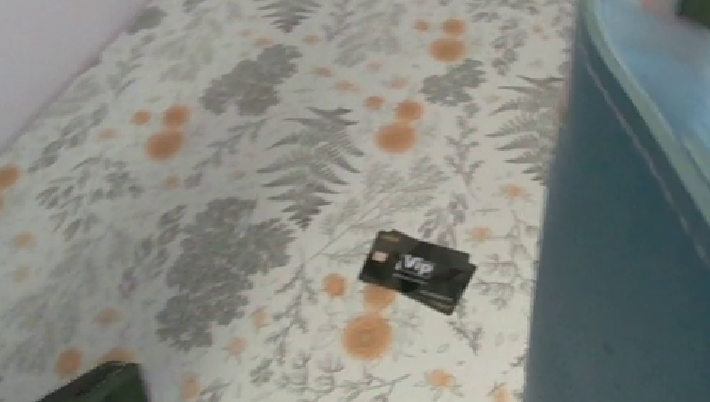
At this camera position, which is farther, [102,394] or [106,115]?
[106,115]

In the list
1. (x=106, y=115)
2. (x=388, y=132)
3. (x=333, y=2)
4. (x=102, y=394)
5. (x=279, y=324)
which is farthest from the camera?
(x=333, y=2)

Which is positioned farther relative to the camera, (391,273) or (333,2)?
(333,2)

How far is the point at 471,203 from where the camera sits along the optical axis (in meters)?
0.577

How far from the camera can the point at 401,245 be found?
0.559m

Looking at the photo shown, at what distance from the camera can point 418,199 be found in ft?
1.923

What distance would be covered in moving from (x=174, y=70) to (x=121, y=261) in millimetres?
254

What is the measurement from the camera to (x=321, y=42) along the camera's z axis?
2.426 ft

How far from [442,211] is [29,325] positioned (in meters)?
0.365

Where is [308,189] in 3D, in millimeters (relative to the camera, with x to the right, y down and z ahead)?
(-43, -12, 609)

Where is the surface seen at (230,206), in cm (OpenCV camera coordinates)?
(-11.6, 0.5, 60.6)

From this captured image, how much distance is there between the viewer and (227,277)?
22.02 inches

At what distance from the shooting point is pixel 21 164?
668mm

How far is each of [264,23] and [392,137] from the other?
251 millimetres

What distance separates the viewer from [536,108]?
64.0cm

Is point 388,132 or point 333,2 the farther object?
point 333,2

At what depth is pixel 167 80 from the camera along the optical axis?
0.726 metres

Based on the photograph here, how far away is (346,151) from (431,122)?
9.4 cm

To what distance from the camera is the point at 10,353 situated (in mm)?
539

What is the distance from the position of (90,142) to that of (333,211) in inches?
11.00

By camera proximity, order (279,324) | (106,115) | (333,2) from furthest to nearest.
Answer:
1. (333,2)
2. (106,115)
3. (279,324)

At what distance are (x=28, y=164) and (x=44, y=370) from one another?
238mm

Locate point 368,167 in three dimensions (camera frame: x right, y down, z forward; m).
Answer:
(0.014, -0.033, 0.617)
